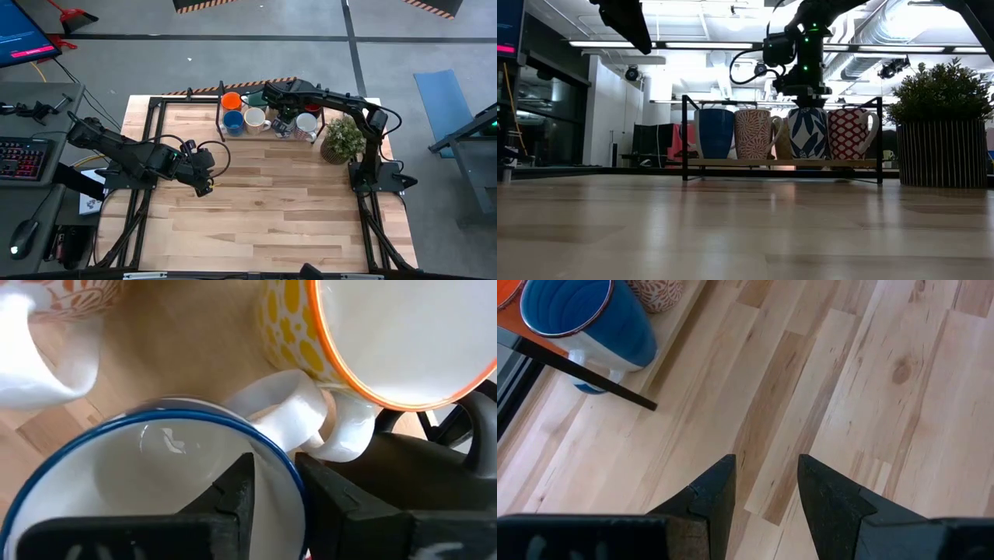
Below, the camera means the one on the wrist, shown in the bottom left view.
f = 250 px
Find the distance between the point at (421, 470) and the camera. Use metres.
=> Approximately 0.124m.
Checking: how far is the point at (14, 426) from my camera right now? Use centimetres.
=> Approximately 18.5cm.
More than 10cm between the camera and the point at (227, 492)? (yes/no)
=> No.
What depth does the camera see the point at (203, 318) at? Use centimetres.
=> Approximately 15.9cm.
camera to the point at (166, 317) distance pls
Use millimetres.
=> Approximately 154mm.
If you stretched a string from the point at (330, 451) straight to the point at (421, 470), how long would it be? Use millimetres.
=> Approximately 54mm.
